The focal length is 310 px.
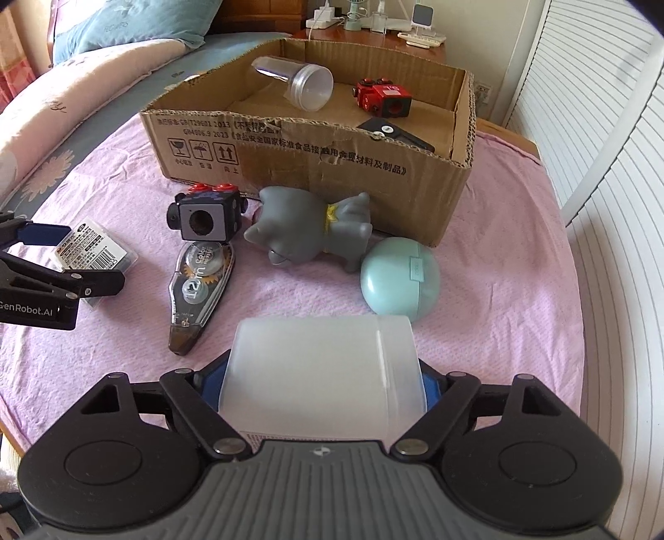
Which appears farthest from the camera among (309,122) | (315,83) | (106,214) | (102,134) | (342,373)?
(102,134)

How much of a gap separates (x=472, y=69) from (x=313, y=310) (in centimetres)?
128.4

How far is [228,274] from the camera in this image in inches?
7.75

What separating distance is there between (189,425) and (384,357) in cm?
7.5

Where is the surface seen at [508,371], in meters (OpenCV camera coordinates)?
(0.123, 0.056, 0.170)

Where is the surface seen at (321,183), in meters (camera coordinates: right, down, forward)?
(0.000, -0.067, 0.199)

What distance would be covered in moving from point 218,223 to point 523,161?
13.55 inches

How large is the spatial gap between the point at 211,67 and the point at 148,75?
209 mm

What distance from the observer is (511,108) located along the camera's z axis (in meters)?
0.930

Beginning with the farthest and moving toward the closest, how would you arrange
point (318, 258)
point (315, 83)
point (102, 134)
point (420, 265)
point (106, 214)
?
point (102, 134), point (315, 83), point (106, 214), point (318, 258), point (420, 265)

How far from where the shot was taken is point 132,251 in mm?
202

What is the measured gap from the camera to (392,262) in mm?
186

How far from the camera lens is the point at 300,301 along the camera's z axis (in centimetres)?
19.5

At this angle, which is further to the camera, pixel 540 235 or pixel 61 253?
pixel 540 235

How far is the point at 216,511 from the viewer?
0.125 feet

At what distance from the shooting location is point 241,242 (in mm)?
218

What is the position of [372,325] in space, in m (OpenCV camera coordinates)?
(0.021, 0.016, 0.124)

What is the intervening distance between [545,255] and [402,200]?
0.151m

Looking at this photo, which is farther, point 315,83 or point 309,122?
point 315,83

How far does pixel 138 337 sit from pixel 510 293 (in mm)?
265

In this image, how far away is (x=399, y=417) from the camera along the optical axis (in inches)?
3.75

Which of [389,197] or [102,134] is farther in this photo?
[102,134]

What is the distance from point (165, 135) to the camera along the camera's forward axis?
8.15 inches
